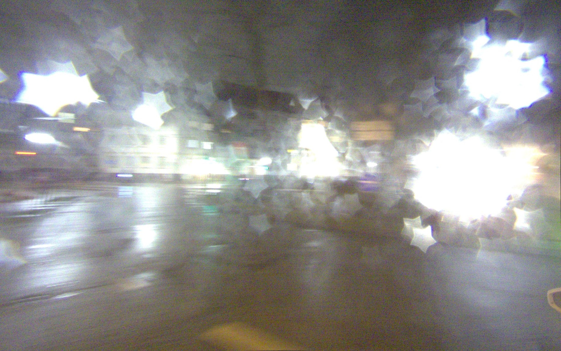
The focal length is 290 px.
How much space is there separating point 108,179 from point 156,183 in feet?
20.7

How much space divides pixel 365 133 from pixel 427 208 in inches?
127

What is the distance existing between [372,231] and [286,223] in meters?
2.57

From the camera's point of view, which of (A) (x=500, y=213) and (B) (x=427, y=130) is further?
(B) (x=427, y=130)

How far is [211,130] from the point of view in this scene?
1926 inches

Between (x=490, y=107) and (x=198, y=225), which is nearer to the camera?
(x=198, y=225)

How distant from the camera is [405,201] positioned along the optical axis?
389 inches

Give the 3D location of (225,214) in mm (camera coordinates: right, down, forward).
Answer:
(-1993, 1234, 10028)

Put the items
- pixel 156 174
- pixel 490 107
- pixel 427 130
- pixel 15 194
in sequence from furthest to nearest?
1. pixel 156 174
2. pixel 490 107
3. pixel 427 130
4. pixel 15 194

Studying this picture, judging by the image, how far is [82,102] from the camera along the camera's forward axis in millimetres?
55270

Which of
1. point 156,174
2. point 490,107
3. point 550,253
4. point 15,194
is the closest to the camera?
point 550,253

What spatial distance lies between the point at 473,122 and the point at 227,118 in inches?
1742

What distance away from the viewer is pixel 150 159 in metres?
43.3

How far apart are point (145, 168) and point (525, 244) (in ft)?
148

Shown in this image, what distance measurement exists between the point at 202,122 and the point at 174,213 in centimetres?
3983

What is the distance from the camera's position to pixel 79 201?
13350 mm

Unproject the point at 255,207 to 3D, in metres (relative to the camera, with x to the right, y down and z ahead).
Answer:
(-1.06, 1.13, 11.16)

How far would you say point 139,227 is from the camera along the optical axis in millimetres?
7590

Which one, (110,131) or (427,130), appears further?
(110,131)

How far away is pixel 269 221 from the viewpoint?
9339 millimetres

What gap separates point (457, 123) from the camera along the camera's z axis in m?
9.87

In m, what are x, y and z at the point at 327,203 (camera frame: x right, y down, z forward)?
(1.49, 0.82, 9.64)

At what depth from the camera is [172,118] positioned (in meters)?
42.5
